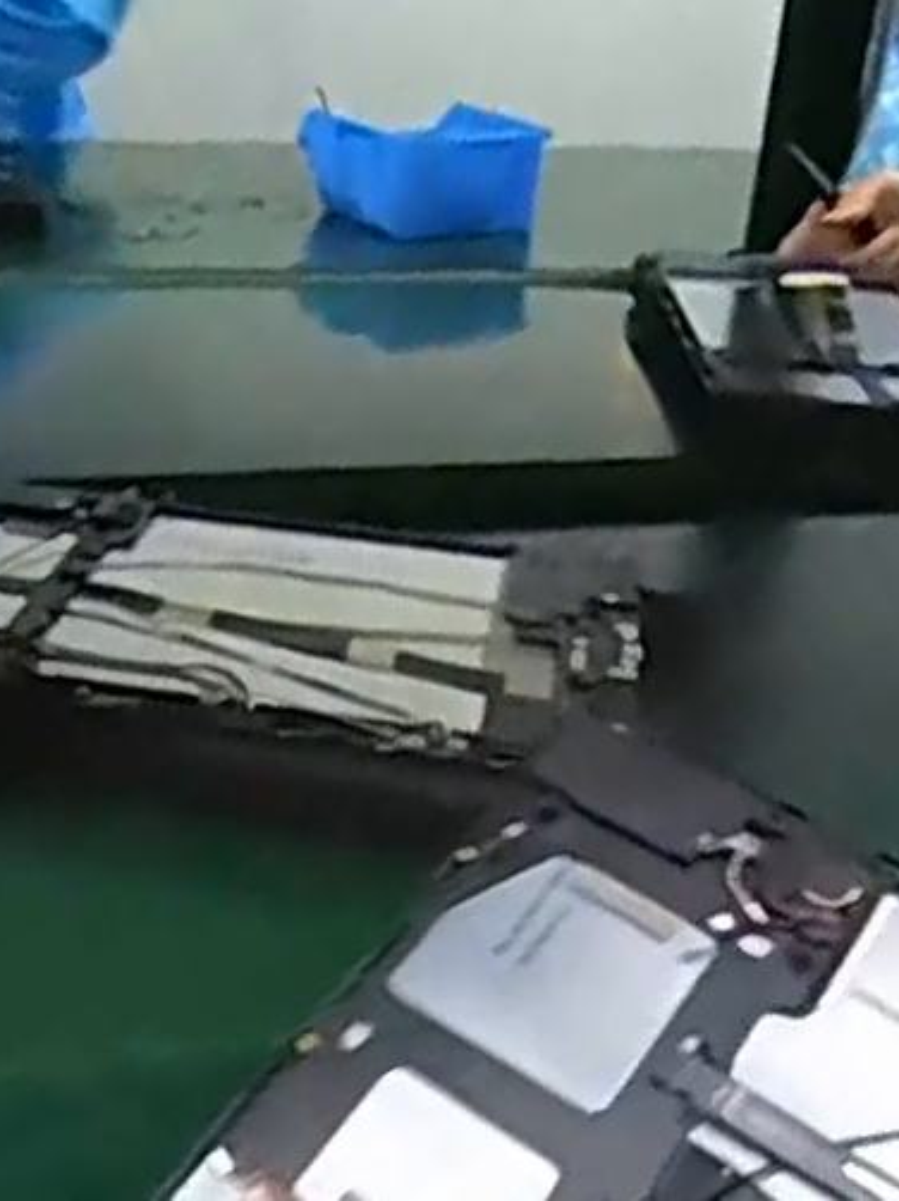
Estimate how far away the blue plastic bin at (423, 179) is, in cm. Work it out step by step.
Endpoints: (296, 135), (550, 139)
True size ≈ 16.4 cm
Size in the image = √((550 - 296)² + (139 - 135)²) = 254 px
Focal length ≈ 1660 px
Depth = focal length · true size / size in the image = 1660 · 16.4 / 254 = 107.2 cm
